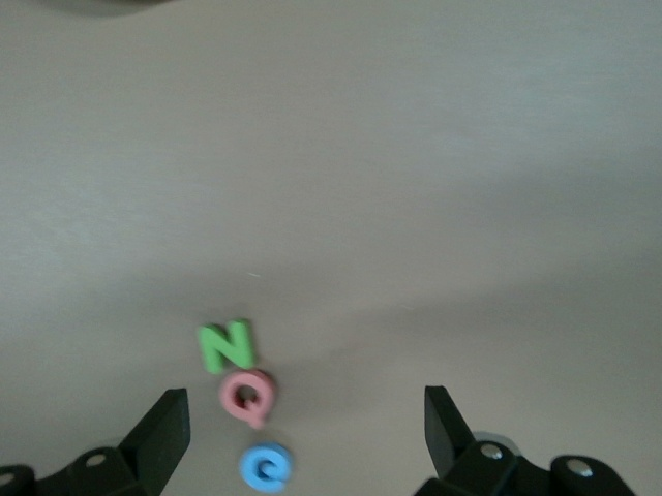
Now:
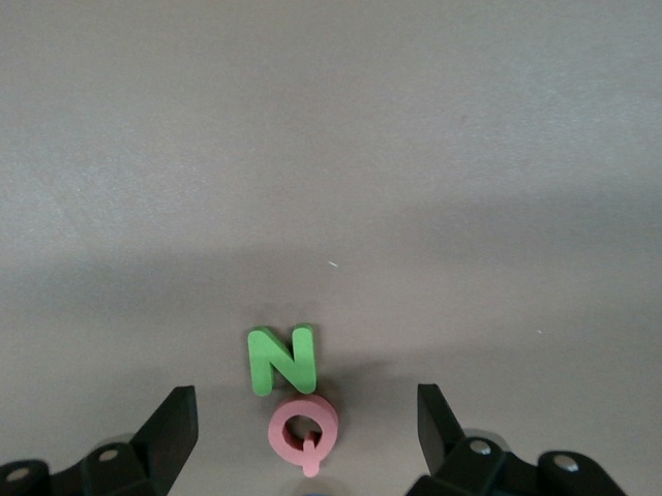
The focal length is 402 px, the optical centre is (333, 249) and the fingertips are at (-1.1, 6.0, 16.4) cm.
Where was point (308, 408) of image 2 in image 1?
[248, 379]
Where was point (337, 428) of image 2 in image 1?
[274, 392]
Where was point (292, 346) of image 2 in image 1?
[232, 336]
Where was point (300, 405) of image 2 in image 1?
[242, 377]
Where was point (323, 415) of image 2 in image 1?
[260, 383]
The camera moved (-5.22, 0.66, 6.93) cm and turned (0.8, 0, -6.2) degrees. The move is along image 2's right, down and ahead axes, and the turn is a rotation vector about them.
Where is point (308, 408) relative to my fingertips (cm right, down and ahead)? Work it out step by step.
In image 1: (248, 379)
Lens distortion: small
Corrected for the turn = (248, 379) rotated by (-0.8, 0, 6.2) degrees = (234, 375)
Shift in x = 234 - 308 = -74 px
Pixels from centre = 234 - 333 = -99 px
Depth = (focal length · move right - pixels from centre · move ahead) / shift = (402 · (-5.22) - (-99) · 6.93) / (-74) = (-2098.44 - (-686.07)) / (-74) = -1412.37 / (-74) = 19.1 cm
Right of the camera = (x - centre x) · depth / focal length = (308 - 333) · 19.1 / 402 = -1.2 cm
Down from the camera = (y - centre y) · depth / focal length = (408 - 249) · 19.1 / 402 = 7.6 cm
Offset = (right, down, depth) - fingertips = (-1.2, 7.6, 19.1) - (-1.1, 6.0, 16.4) = (-0.1, 1.6, 2.7) cm
Between the fingers? no
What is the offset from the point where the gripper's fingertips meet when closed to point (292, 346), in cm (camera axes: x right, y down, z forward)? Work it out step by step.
In image 1: (232, 336)
Lens distortion: small
Corrected for the turn = (232, 336) rotated by (-0.8, 0, 6.2) degrees = (223, 330)
Shift in x = 223 - 292 = -69 px
Pixels from centre = 223 - 333 = -110 px
Depth = (focal length · move right - pixels from centre · move ahead) / shift = (402 · (-5.22) - (-110) · 6.93) / (-69) = (-2098.44 - (-762.3)) / (-69) = -1336.14 / (-69) = 19.4 cm
Right of the camera = (x - centre x) · depth / focal length = (292 - 333) · 19.4 / 402 = -2.0 cm
Down from the camera = (y - centre y) · depth / focal length = (346 - 249) · 19.4 / 402 = 4.7 cm
Offset = (right, down, depth) - fingertips = (-2.0, 4.7, 19.4) - (-1.1, 6.0, 16.4) = (-0.9, -1.3, 3.0) cm
Between the fingers? no
